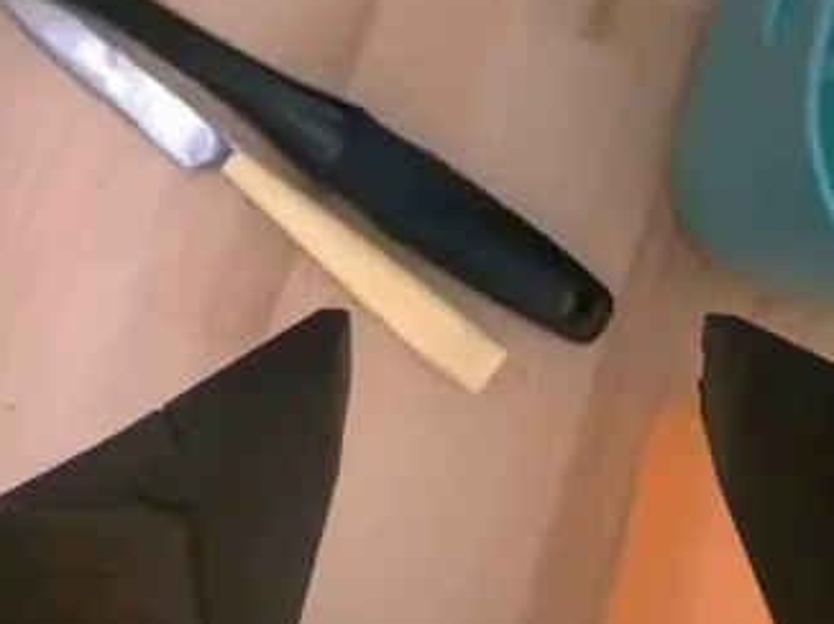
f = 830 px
<question>sideways offset the knife at (98,57) vs gripper
Use cm.</question>
<answer>12.9 to the left</answer>
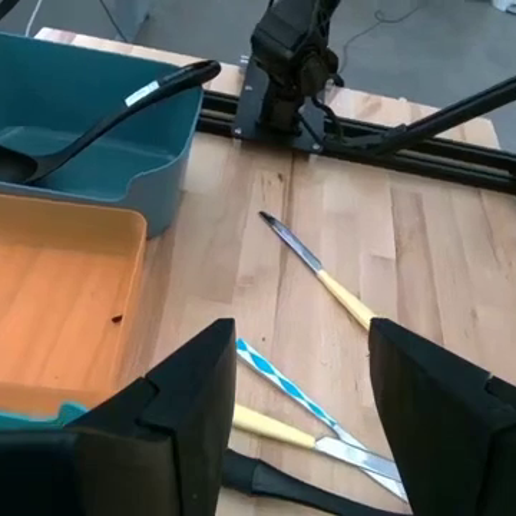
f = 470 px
<question>sideways offset the black-handled utensil at (252,478) vs gripper
Use cm.</question>
<answer>1.8 to the left</answer>
